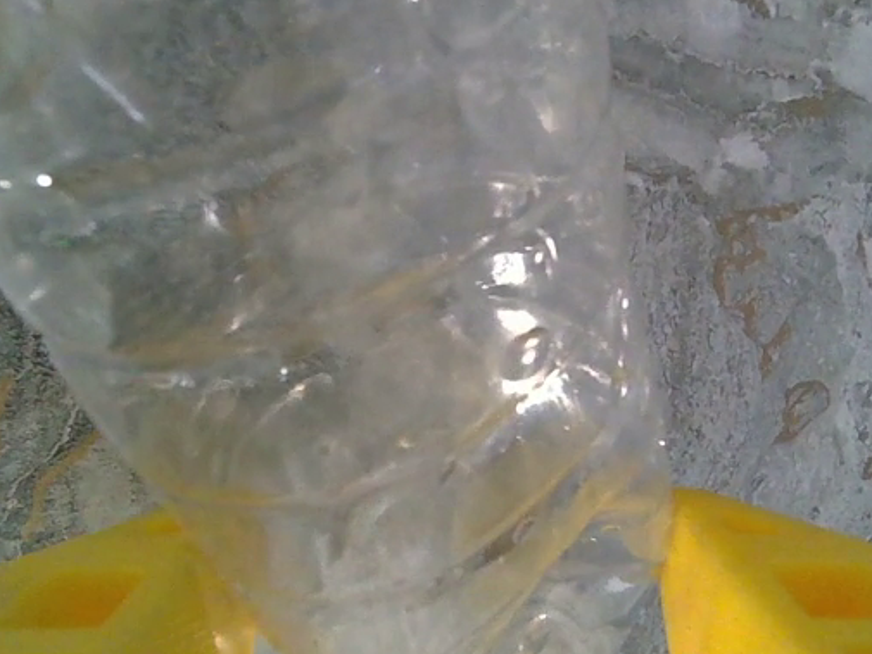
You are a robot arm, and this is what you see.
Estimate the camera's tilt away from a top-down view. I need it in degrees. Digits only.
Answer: 28
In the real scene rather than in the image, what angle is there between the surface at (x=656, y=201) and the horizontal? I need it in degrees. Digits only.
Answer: 0
